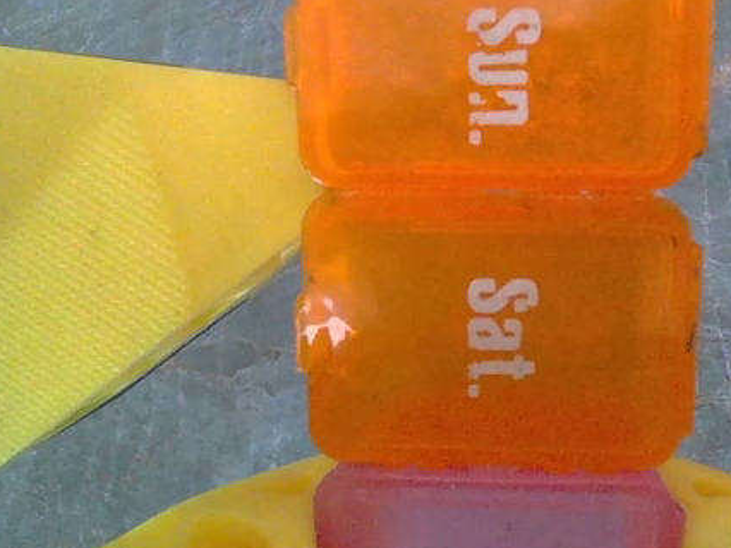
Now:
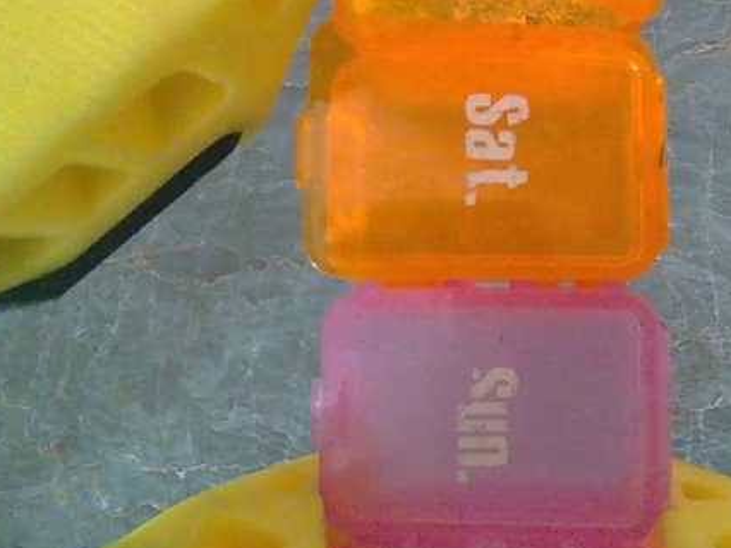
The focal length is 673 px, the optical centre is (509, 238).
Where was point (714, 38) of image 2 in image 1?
hidden
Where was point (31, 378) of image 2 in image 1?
[82, 483]
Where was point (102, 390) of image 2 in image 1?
[143, 492]
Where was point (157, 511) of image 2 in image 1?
out of view
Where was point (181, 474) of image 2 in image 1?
out of view
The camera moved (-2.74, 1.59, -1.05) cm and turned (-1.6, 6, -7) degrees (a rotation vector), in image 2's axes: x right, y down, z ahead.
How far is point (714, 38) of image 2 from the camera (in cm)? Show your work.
Same point in image 1: hidden, so can't triangulate
Depth ~ 23.8 cm
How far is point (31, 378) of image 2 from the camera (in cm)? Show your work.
Same point in image 1: (82, 483)
Lens distortion: small
Corrected for the turn = (82, 483) rotated by (1.6, -6, 7) degrees = (-48, 419)
Shift in x = -48 - 31 = -79 px
Pixels from centre = -48 - 509 = -557 px
Depth = (focal length * move right - pixels from centre * move ahead) / shift = (673 * (-2.74) - (-557) * (-1.05)) / (-79) = (-1844.02 - 584.85) / (-79) = -2428.87 / (-79) = 30.7 cm
